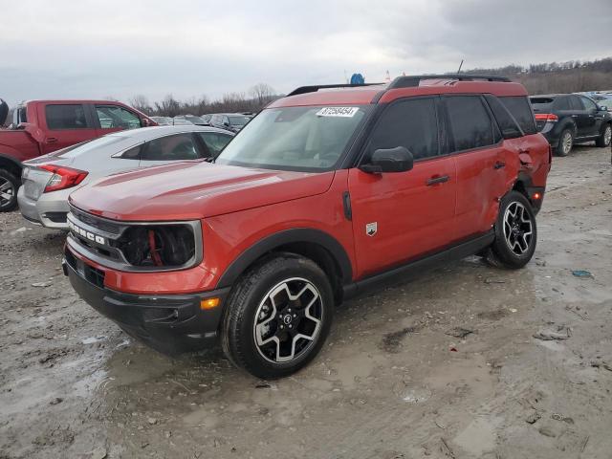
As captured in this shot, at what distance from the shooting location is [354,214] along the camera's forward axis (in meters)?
3.37

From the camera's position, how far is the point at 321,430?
2.66m

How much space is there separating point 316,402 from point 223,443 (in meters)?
0.61

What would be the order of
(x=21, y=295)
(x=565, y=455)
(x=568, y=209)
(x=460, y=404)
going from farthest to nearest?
(x=568, y=209), (x=21, y=295), (x=460, y=404), (x=565, y=455)

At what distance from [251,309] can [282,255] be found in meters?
0.43

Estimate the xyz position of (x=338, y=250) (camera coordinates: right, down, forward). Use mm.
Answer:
(215, 138, 3301)

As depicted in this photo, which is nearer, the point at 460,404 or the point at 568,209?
the point at 460,404

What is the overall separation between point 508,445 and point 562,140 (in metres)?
13.5

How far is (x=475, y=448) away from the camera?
8.14 ft

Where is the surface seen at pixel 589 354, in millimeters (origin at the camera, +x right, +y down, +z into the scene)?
(1923, 847, 3336)

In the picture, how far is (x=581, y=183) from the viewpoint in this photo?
384 inches

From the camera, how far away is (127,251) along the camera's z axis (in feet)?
9.45

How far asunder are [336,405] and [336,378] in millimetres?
303

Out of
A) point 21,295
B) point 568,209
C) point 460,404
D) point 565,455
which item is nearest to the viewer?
point 565,455

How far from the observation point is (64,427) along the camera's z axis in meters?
2.75

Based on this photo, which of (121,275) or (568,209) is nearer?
(121,275)

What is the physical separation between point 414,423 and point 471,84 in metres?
3.20

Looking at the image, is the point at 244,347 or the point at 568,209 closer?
the point at 244,347

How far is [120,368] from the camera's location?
337 centimetres

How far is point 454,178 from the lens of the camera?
13.4 ft

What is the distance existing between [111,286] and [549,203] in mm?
7392

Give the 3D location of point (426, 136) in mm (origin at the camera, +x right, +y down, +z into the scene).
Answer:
(972, -755, 3984)

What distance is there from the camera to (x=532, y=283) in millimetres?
4664
